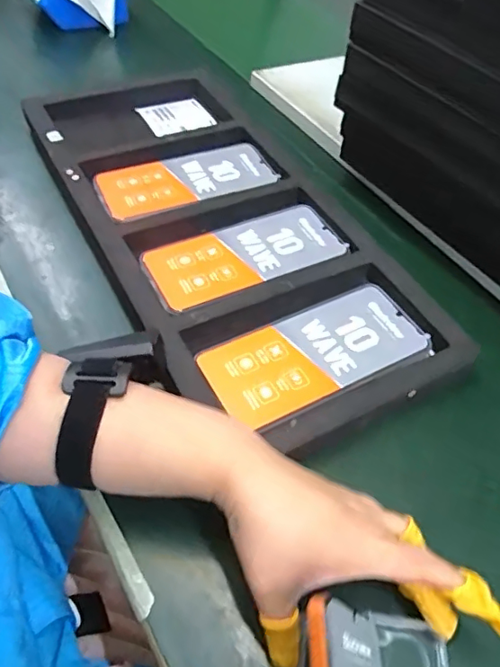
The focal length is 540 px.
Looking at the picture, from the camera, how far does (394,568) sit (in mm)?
278

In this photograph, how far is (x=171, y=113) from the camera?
62.2 centimetres

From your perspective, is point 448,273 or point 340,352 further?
point 448,273

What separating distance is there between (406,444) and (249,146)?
0.35 meters

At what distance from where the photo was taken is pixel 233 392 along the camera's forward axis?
0.38 metres

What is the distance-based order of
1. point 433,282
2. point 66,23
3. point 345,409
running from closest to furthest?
1. point 345,409
2. point 433,282
3. point 66,23

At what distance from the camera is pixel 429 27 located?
0.41 m

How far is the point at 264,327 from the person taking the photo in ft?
1.35

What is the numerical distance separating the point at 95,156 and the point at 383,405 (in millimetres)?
371

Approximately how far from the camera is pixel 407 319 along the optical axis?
426mm

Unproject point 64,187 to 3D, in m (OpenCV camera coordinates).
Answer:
(-0.178, -0.140, 0.512)

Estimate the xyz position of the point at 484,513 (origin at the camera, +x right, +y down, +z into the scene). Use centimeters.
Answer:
(16.2, 12.5, 37.0)

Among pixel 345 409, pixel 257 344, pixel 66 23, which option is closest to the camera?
pixel 345 409

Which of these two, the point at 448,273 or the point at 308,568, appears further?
the point at 448,273

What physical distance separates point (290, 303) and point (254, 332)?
0.143 ft

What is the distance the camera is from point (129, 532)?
1.104 feet

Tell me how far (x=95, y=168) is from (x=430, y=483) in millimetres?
414

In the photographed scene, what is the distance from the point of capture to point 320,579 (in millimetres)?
276

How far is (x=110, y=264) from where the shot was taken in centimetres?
43.4

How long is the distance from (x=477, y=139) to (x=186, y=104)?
359 millimetres

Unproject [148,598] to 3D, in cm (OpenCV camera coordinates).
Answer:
(-5.8, 15.3, 30.9)

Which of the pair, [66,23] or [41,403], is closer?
[41,403]

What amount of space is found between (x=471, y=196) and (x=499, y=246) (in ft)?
0.16
